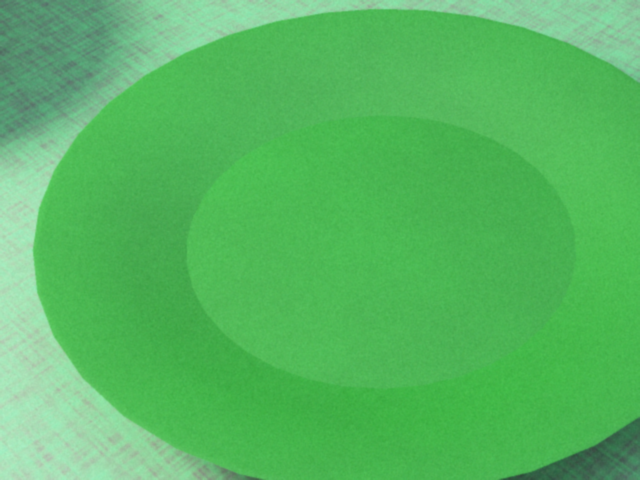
### Camera distance of the plate at (358, 249)? Round it. Reply in plain English.
The camera sees the plate at (358, 249) at a depth of 47 cm.

### what is distance of the surface at (624, 98) to the camera
Round it. Reply in plain English.
The depth of the surface at (624, 98) is 51 cm.

### What's the spatial distance between the plate at (358, 249) and the surface at (461, 55)? Round it. Reply in plain English.
A string stretched from the plate at (358, 249) to the surface at (461, 55) would measure 12 cm.

### What's the depth of the surface at (257, 83) in this frame? Round it. Reply in plain English.
In this image, the depth of the surface at (257, 83) is roughly 54 cm.

### Give the depth of the surface at (461, 55) relative to the camera. Round it. Reply in plain English.
The estimated depth of the surface at (461, 55) from the camera is 54 cm.

### how far is the surface at (257, 83) from the surface at (419, 57) in real life
Round it. Reply in plain English.
The segment joining the surface at (419, 57) and the surface at (257, 83) has a length of 7 cm.

### From the surface at (476, 65), how far is the surface at (438, 194)? Round it. Reply in plain English.
From the surface at (476, 65) to the surface at (438, 194) it is 8 cm.

